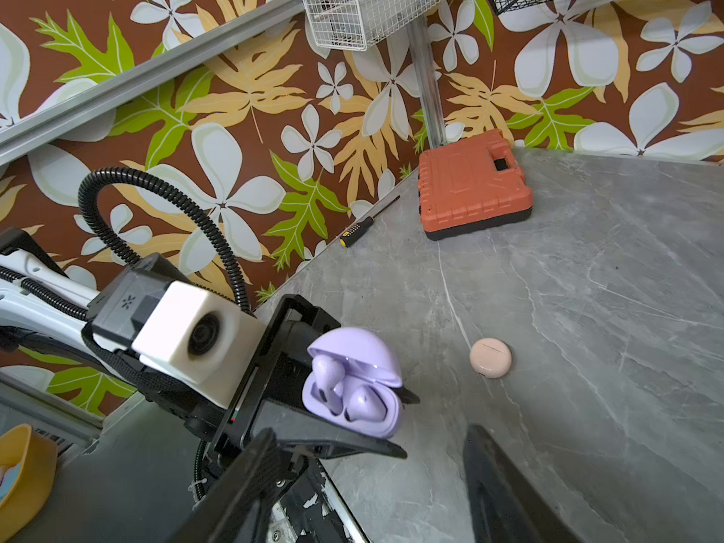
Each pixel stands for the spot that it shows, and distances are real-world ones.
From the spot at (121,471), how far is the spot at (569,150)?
about 40 in
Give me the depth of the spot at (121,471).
about 19 in
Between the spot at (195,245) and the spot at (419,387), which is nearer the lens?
the spot at (419,387)
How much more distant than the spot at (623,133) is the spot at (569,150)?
about 3 in
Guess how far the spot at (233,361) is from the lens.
about 7 in
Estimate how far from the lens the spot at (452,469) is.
about 13 in
